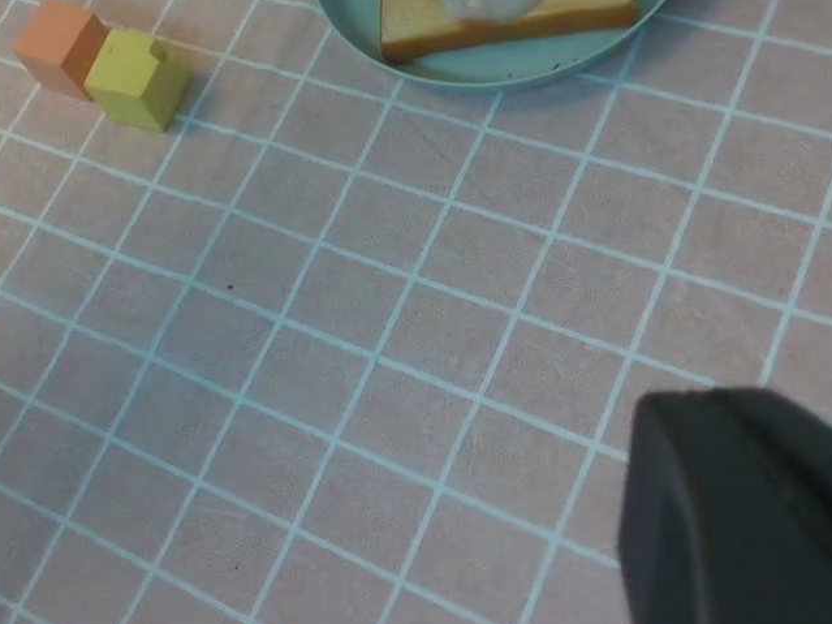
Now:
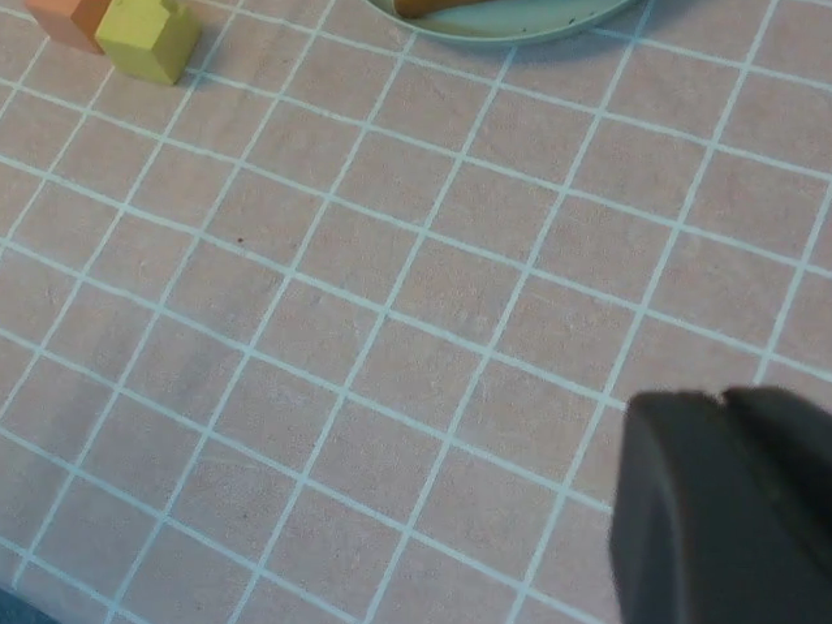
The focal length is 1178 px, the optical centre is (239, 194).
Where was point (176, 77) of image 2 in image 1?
[165, 124]
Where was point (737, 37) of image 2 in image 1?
[720, 81]
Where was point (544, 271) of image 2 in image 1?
[533, 316]
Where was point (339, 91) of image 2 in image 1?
[327, 137]
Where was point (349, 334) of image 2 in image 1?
[339, 381]
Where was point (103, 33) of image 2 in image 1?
[93, 81]
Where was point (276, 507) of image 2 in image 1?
[268, 557]
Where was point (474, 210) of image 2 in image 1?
[462, 255]
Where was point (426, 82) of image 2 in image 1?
[413, 128]
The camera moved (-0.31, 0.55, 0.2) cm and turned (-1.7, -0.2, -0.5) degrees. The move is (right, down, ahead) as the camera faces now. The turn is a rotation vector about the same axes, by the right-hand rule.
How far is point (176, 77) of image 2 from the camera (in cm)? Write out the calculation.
In image 1: (165, 124)
Lens distortion: small
With the camera's turn undone = (165, 124) rotated by (1.7, 0.2, 0.5) degrees = (170, 88)
Parallax in y = 88 − 77 = 11 px
Pixels from centre = 88 − 194 = -106 px
Depth = (focal length × move down − pixels from centre × move ahead) / parallax = (1178 × 0.55 − (-106) × 0.2) / 11 = (647.9 − (-21.2)) / 11 = 669.1 / 11 = 60.8 cm
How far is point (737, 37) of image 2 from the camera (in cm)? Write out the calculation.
In image 1: (720, 81)
Lens distortion: small
With the camera's turn undone = (720, 81) rotated by (1.7, 0.2, 0.5) degrees = (728, 50)
Parallax in y = 50 − 37 = 13 px
Pixels from centre = 50 − 194 = -144 px
Depth = (focal length × move down − pixels from centre × move ahead) / parallax = (1178 × 0.55 − (-144) × 0.2) / 13 = (647.9 − (-28.8)) / 13 = 676.7 / 13 = 52.1 cm
